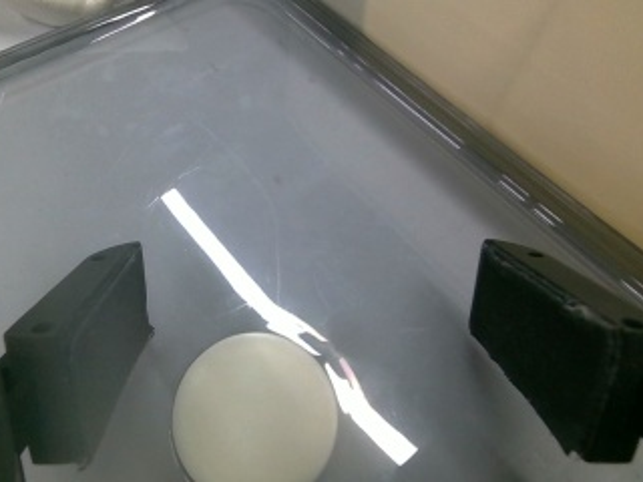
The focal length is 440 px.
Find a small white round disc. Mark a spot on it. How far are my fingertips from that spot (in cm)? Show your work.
Where the fingertips would meet: pixel (305, 274), depth ~ 11.2 cm
Small white round disc: pixel (254, 406), depth ~ 9.5 cm
Forward = object depth - fingertip depth = 9.5 - 11.2 = -1.7 cm
Right of the fingertips ~ -1.2 cm
Down from the fingertips ~ 2.8 cm
Straight-line distance = sqrt(forward**2 + right**2 + down**2) = sqrt((-1.7)**2 + (-1.2)**2 + 2.8**2) = 3.5 cm
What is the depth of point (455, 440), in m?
0.095
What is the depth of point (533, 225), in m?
0.121
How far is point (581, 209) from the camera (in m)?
0.121
